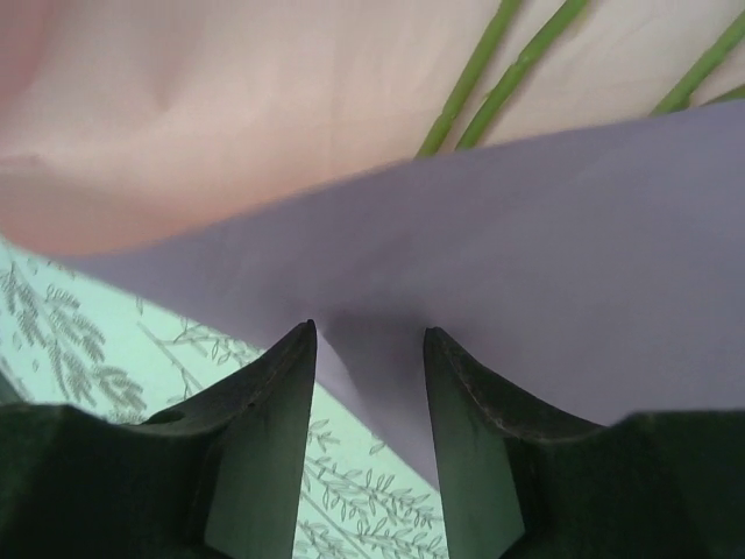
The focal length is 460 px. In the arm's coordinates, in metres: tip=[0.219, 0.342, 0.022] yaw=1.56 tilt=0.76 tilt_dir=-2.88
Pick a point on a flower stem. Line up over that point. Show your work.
Flower stem: pixel (676, 99)
Spot straight below the gripper: (377, 328)
Gap right in the picture ≈ 0.085 m
Gap up in the picture ≈ 0.072 m
Picture right, in the arm's axes = (cos(yaw), sin(yaw)) = (cos(1.56), sin(1.56)) = (0.011, 1.000)
Picture up, in the arm's axes = (-sin(yaw), cos(yaw)) = (-1.000, 0.011)
Move = gap right * picture right + gap up * picture up = 0.085 * (0.011, 1.000) + 0.072 * (-1.000, 0.011) = (-0.071, 0.086) m
New position = tip + move = (0.219, 0.342) + (-0.071, 0.086) = (0.148, 0.428) m
Length of the move = sqrt((-0.071)^2 + 0.086^2) = 0.112 m
Already lined up (within 0.02 m)? 0.112 >= 0.02, so no
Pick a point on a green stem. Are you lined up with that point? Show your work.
Green stem: pixel (495, 32)
Spot straight below the gripper: (377, 328)
Gap right in the picture ≈ 0.036 m
Gap up in the picture ≈ 0.092 m
Picture right, in the arm's axes = (cos(yaw), sin(yaw)) = (cos(1.56), sin(1.56)) = (0.011, 1.000)
Picture up, in the arm's axes = (-sin(yaw), cos(yaw)) = (-1.000, 0.011)
Move = gap right * picture right + gap up * picture up = 0.036 * (0.011, 1.000) + 0.092 * (-1.000, 0.011) = (-0.092, 0.037) m
New position = tip + move = (0.219, 0.342) + (-0.092, 0.037) = (0.127, 0.379) m
Length of the move = sqrt((-0.092)^2 + 0.037^2) = 0.099 m
Lined up (within 0.02 m)? 0.099 >= 0.02, so no
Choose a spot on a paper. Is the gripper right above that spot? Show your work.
Paper: pixel (575, 256)
Spot straight below the gripper: (377, 328)
Gap right in the picture ≈ 0.063 m
Gap up in the picture ≈ 0.027 m
Picture right, in the arm's axes = (cos(yaw), sin(yaw)) = (cos(1.56), sin(1.56)) = (0.011, 1.000)
Picture up, in the arm's axes = (-sin(yaw), cos(yaw)) = (-1.000, 0.011)
Move = gap right * picture right + gap up * picture up = 0.063 * (0.011, 1.000) + 0.027 * (-1.000, 0.011) = (-0.026, 0.063) m
New position = tip + move = (0.219, 0.342) + (-0.026, 0.063) = (0.193, 0.405) m
Length of the move = sqrt((-0.026)^2 + 0.063^2) = 0.068 m
Lined up (within 0.02 m)? 0.068 >= 0.02, so no
